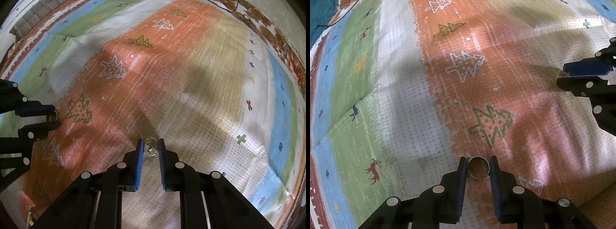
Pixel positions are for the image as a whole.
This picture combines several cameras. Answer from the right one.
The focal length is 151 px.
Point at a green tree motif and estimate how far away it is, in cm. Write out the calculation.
Location: (490, 124)
Opposite edges: (474, 116), (505, 133)
Apparent size = √((505 − 474)² + (133 − 116)²) = 35 px
True size ≈ 3.0 cm
Distance from the camera = focal length × true size ÷ apparent size = 151 × 3.0 ÷ 35 = 12.9 cm
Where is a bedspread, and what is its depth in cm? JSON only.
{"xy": [401, 100], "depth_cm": 13.9}
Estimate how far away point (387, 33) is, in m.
0.166
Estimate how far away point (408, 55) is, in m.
0.151
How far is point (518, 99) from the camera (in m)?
0.136
